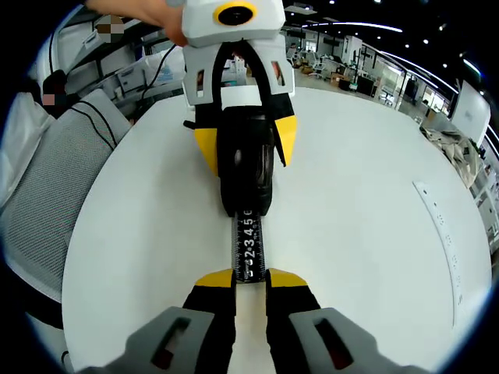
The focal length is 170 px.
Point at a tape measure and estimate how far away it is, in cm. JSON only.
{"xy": [248, 260], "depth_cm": 11.7}
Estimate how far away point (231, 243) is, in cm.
14.0
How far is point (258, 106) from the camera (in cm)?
13.0
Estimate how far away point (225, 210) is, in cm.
14.8
